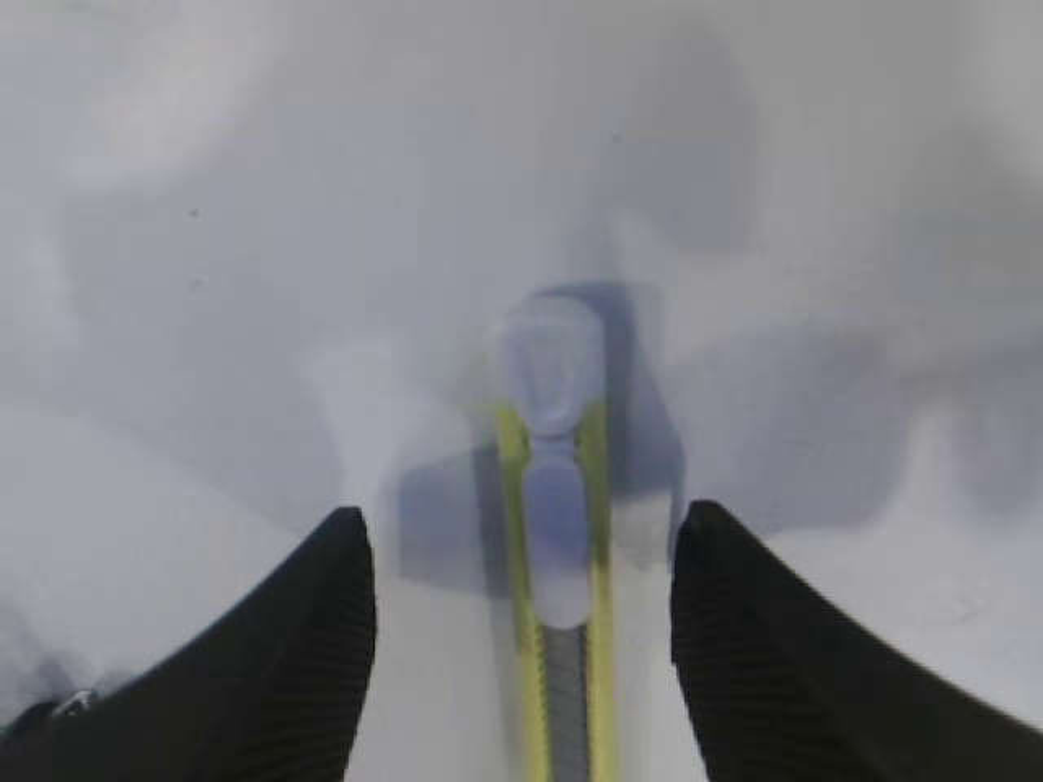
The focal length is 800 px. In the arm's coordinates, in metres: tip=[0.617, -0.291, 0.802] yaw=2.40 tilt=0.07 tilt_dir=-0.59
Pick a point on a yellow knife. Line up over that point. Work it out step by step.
Yellow knife: pixel (554, 650)
Spot straight below the gripper: (517, 527)
Offset right in the picture ≈ 0.006 m
Offset up in the picture ≈ -0.018 m
Picture right, in the arm's axes = (cos(yaw), sin(yaw)) = (cos(2.40), sin(2.40)) = (-0.737, 0.675)
Picture up, in the arm's axes = (-sin(yaw), cos(yaw)) = (-0.675, -0.737)
Move = offset right × picture right + offset up × picture up = 0.006 × (-0.737, 0.675) + (-0.018) × (-0.675, -0.737) = (0.008, 0.017) m
New position = tip + move = (0.617, -0.291) + (0.008, 0.017) = (0.625, -0.274) m
Distance to move = √(0.008² + 0.017²) = 0.019 m
Lined up already (within 0.02 m)? 0.019 < 0.02, so yes
